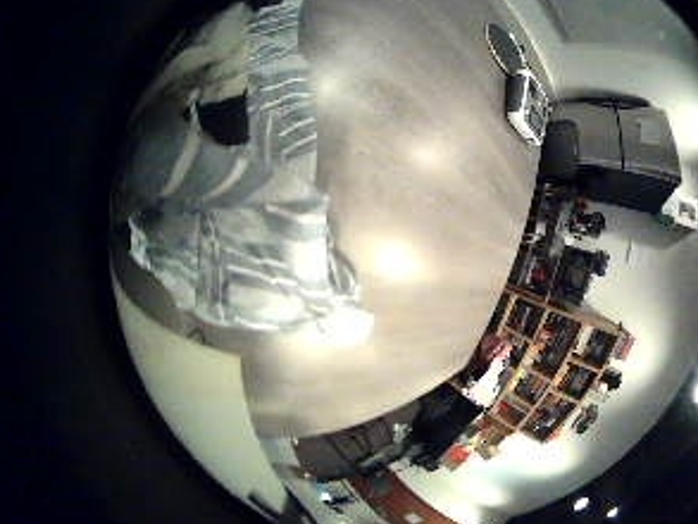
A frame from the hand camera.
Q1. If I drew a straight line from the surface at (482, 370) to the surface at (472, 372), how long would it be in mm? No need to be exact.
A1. ~78 millimetres

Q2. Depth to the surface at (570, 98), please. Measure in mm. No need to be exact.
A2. The depth is 263 millimetres.

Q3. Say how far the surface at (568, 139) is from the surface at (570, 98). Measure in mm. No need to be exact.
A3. The distance is about 834 millimetres.

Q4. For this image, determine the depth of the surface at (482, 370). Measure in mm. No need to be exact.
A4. The depth is 1009 millimetres.

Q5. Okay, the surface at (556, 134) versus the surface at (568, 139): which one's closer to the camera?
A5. The surface at (568, 139) is the nearer one.

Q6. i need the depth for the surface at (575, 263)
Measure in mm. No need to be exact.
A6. 721 millimetres, roughly.

